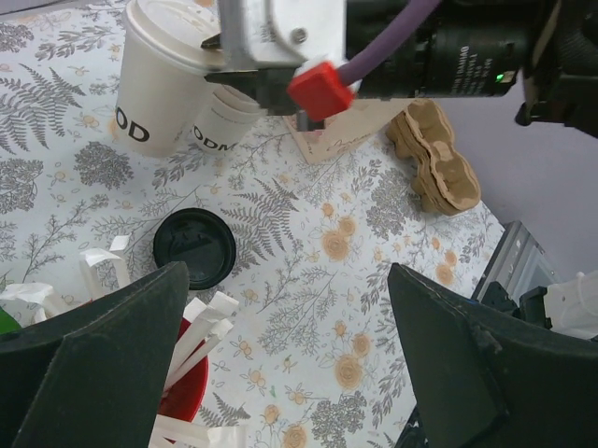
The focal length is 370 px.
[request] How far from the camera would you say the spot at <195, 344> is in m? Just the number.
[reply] 0.228
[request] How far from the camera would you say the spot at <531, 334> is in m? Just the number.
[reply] 0.076
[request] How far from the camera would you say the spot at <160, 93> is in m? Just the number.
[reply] 0.293
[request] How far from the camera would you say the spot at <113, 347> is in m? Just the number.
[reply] 0.088
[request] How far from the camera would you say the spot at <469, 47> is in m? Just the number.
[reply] 0.191
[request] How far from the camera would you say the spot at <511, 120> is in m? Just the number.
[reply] 0.680
